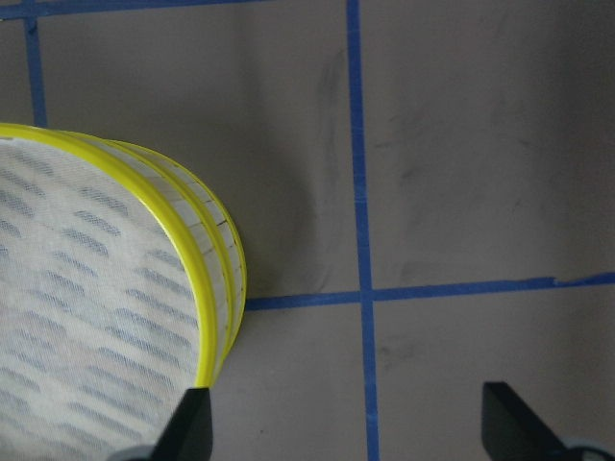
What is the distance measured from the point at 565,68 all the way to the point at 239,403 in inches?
14.61

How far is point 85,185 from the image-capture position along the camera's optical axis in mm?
256

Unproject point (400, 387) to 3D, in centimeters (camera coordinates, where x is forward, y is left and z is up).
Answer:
(36.6, -7.2, -13.2)

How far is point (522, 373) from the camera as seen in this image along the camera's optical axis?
36.7 centimetres

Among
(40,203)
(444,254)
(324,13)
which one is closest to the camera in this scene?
(40,203)

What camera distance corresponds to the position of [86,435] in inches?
10.77

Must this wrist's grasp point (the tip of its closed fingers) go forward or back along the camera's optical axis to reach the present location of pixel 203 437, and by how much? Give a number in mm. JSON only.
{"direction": "back", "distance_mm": 26}

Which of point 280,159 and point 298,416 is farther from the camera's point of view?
point 298,416

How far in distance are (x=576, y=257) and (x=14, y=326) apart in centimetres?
40.4

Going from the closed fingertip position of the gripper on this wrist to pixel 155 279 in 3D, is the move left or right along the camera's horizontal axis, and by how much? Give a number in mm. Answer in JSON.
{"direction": "left", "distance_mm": 105}

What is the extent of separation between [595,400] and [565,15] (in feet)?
1.026

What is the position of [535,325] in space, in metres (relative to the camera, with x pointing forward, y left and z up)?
(0.363, -0.182, -0.080)

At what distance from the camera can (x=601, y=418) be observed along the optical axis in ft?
1.225

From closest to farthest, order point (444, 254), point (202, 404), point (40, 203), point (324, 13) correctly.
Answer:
1. point (202, 404)
2. point (40, 203)
3. point (324, 13)
4. point (444, 254)

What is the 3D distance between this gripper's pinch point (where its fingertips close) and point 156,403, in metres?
0.162

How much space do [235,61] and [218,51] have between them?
0.015m

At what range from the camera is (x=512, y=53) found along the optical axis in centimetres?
34.0

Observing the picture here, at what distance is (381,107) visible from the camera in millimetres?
342

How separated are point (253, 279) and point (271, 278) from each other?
1.5cm

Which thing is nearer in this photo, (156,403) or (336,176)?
(156,403)

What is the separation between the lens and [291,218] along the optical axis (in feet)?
1.147

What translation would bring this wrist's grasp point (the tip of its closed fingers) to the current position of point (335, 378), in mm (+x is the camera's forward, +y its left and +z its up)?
(205, -8, -64)

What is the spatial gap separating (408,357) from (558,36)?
0.910 feet

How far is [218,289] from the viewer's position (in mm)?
257

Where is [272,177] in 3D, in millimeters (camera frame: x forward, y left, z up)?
(346, 32, 39)

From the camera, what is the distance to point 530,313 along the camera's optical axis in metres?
0.362

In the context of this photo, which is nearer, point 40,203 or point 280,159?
point 40,203
